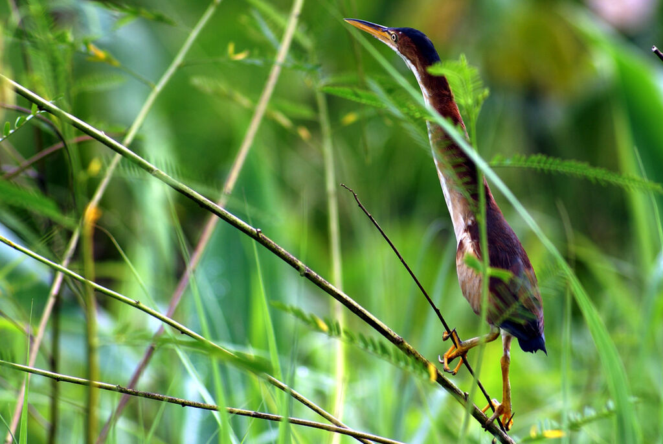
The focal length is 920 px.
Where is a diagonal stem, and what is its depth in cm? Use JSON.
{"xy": [426, 297], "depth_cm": 76.9}
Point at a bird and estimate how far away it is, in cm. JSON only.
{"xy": [463, 214], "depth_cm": 77.2}
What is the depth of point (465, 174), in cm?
77.0
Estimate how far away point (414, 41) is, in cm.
77.5
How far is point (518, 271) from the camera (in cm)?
76.5
